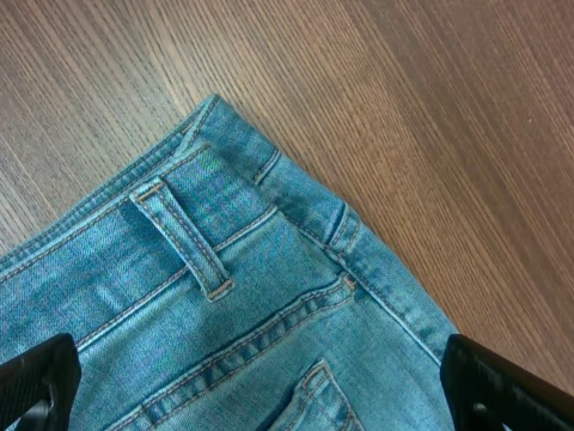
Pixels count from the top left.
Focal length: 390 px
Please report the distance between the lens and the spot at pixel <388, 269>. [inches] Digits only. 7.7
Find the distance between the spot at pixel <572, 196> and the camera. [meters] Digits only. 0.232
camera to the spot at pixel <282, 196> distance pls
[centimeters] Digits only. 18.7
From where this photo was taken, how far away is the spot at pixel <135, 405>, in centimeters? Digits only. 17.1
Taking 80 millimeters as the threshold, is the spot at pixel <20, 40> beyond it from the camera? Yep
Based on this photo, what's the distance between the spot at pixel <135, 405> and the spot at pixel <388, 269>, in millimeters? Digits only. 134
